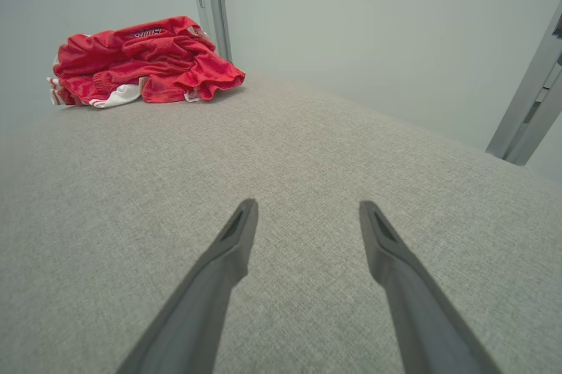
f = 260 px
range to the garment ... 361 millimeters.
required jaw opening for the garment ... 109 millimeters.
